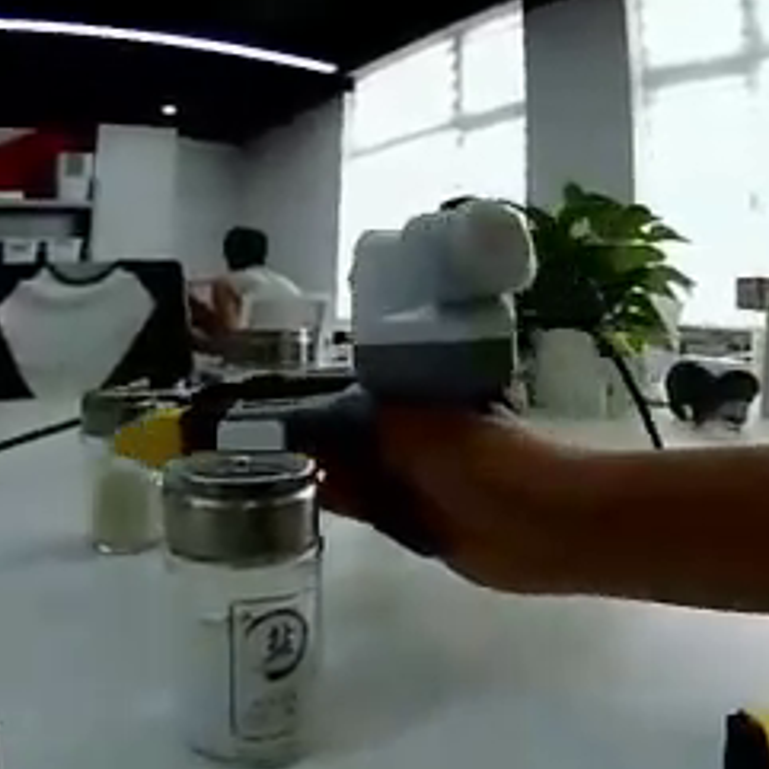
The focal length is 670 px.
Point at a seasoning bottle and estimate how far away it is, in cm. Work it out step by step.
Position in the image: (240, 512)
Endpoints: (173, 611), (320, 611)
Size in the image = 320 − 173 = 147 px
True size ≈ 4.0 cm
Distance from the camera = focal length × true size / size in the image = 670 × 4.0 / 147 = 18.2 cm
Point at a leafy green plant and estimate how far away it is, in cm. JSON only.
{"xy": [604, 266], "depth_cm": 94.4}
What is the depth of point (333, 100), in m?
4.383
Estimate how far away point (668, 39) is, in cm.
232.7
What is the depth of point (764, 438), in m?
0.786
